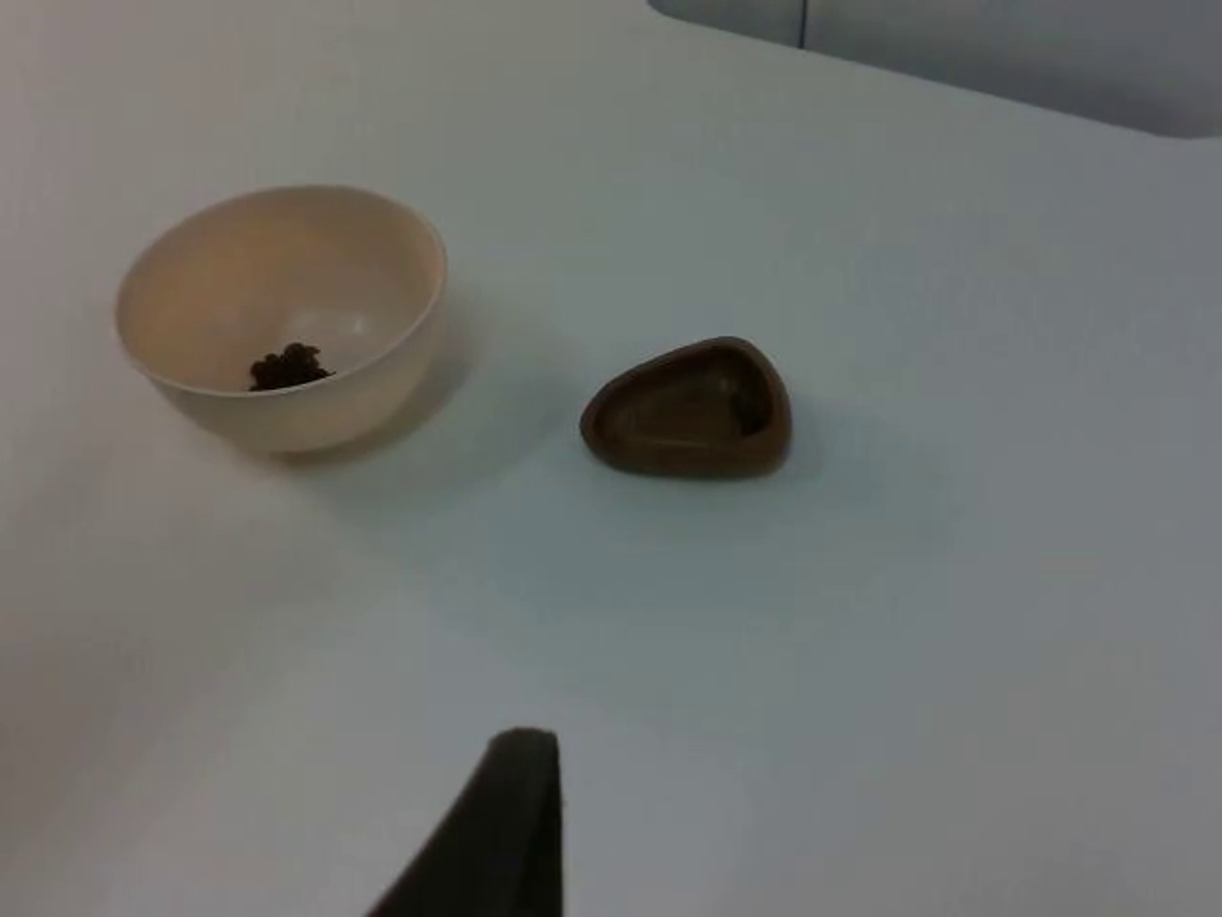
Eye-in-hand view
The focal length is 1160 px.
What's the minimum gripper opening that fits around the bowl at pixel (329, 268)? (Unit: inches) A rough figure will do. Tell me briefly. The bowl at pixel (329, 268) is approximately 5 inches in width.
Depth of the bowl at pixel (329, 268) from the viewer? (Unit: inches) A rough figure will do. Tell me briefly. Measured from the camera, the bowl at pixel (329, 268) is 23 inches away.
